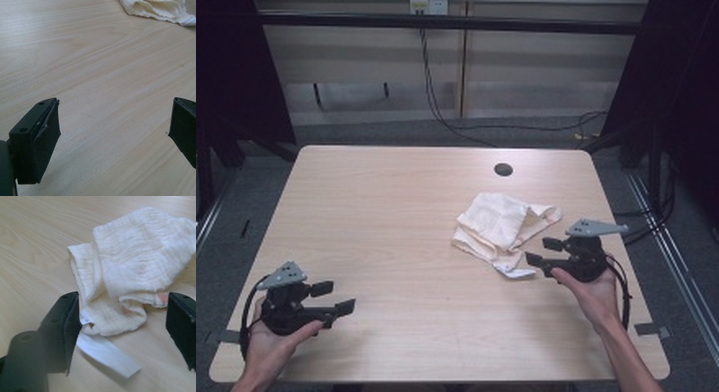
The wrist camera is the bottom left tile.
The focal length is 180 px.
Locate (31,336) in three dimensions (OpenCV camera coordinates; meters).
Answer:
(-0.025, 0.016, 0.069)

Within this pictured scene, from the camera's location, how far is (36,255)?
29.2 cm

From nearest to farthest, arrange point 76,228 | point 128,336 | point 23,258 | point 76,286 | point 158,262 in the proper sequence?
1. point 128,336
2. point 158,262
3. point 76,286
4. point 23,258
5. point 76,228

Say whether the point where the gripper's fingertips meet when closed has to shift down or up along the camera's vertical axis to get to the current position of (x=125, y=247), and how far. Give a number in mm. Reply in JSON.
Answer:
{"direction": "up", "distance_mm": 66}

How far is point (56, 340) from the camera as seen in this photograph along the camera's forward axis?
70mm

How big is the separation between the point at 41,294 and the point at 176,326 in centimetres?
18.9

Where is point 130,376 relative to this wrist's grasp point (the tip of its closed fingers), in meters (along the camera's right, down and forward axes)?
(0.014, 0.067, 0.043)

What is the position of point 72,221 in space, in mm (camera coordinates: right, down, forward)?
(-49, -139, 344)

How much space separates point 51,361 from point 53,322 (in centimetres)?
1.6

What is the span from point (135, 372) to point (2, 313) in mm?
174

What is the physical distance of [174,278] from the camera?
189mm

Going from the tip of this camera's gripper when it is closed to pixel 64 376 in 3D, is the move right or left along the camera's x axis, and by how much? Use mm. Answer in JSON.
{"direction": "left", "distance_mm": 45}

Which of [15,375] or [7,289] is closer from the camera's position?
[15,375]

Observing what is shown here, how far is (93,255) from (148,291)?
9.3 cm

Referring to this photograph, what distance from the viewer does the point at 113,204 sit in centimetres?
36.1

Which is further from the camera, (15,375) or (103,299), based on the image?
(103,299)

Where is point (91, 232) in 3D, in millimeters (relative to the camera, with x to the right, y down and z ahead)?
(-10, -107, 309)

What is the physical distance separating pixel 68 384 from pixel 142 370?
0.068 meters

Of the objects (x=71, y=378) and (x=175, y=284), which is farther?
(x=175, y=284)

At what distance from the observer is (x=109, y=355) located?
170mm

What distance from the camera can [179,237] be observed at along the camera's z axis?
20.4 cm

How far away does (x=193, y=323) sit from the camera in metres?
0.071

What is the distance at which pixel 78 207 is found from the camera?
37.6 cm

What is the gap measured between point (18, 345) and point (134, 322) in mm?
140

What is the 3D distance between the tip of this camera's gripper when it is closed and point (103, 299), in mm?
102

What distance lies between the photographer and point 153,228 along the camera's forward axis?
224 mm

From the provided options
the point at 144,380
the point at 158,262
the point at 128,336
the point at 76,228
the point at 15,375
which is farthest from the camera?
the point at 76,228
